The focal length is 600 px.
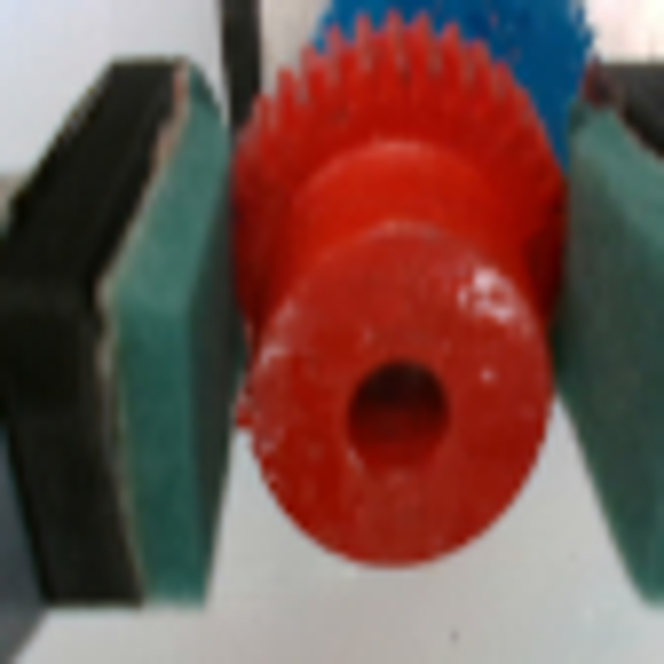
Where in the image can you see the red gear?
(375, 351)

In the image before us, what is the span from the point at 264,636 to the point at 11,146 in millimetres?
326

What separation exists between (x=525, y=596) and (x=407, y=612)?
3.00 inches

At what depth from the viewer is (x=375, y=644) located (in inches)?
14.07

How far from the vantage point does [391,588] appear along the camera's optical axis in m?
0.35

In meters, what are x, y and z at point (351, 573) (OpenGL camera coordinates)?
(0.010, -0.143, -0.342)

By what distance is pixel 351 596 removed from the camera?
0.35 metres

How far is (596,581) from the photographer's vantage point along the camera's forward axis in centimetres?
35.4

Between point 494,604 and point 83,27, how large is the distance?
40.7 cm

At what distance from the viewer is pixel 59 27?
0.890 ft

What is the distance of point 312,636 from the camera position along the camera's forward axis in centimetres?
35.6

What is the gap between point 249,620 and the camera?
13.86 inches

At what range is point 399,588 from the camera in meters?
0.35

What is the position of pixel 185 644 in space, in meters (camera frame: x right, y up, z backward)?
(-0.097, -0.201, -0.355)

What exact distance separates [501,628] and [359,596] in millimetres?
99
